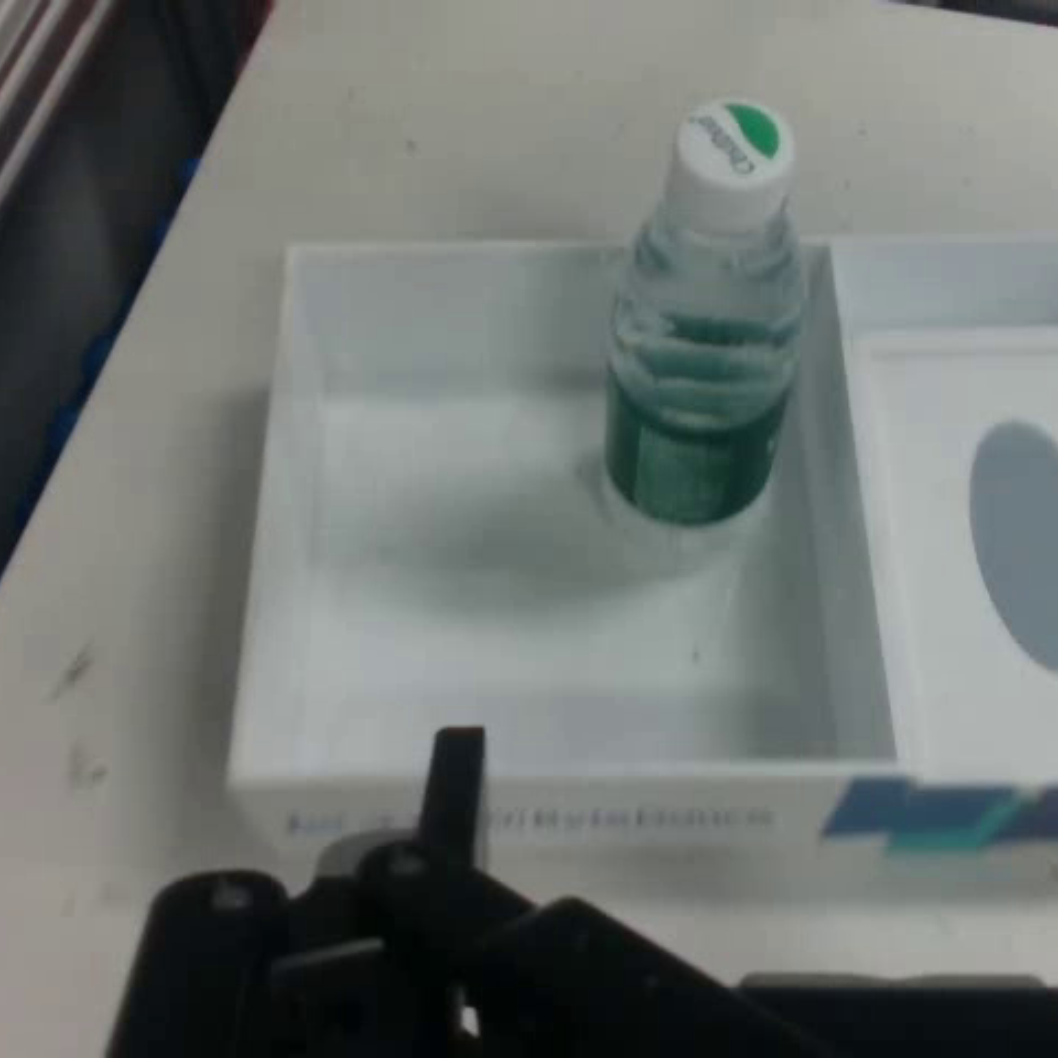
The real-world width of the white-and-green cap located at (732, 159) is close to 34 millimeters.
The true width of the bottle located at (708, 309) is 59 millimeters.
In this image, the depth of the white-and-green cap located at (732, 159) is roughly 371 millimeters.
